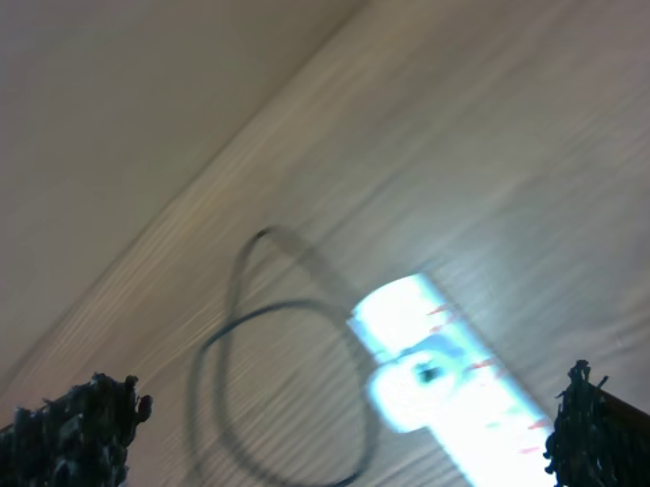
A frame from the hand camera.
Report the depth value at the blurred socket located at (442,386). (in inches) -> 12.3 inches.
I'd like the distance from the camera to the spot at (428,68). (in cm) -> 42.0 centimetres.
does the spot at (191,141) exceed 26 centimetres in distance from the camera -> Yes.
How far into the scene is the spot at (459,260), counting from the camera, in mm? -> 377 millimetres.
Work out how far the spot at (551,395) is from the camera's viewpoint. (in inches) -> 12.9 inches.
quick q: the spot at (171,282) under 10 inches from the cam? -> No.
